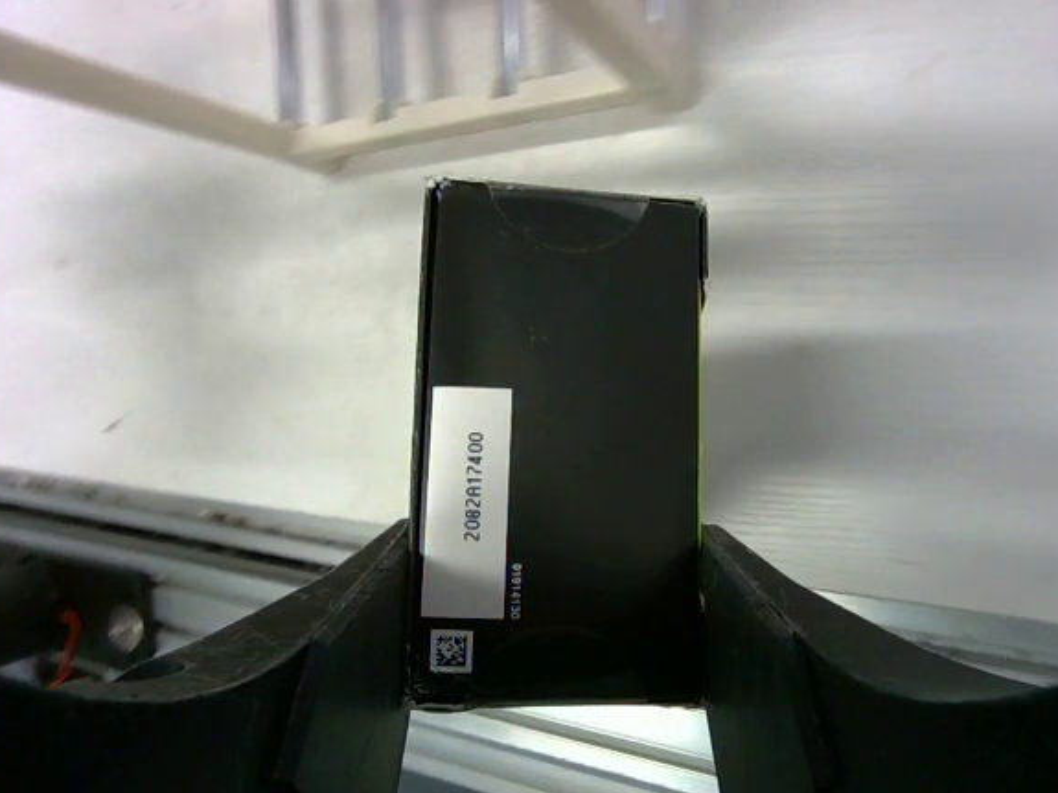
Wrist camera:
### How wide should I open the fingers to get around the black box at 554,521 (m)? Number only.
0.05

